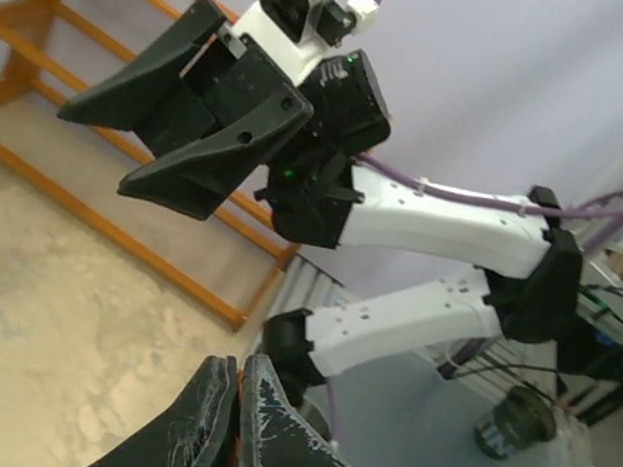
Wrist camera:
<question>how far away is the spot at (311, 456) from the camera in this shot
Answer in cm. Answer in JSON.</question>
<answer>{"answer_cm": 8.3}</answer>
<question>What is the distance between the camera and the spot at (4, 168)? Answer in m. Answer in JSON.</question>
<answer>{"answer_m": 0.810}</answer>
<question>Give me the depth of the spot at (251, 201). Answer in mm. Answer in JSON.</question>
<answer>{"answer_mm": 778}</answer>
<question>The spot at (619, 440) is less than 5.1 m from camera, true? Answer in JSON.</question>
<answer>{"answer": true}</answer>
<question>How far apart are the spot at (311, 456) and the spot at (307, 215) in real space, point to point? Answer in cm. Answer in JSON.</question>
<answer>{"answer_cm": 41.4}</answer>
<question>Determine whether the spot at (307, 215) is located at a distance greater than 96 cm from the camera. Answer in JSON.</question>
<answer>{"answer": false}</answer>
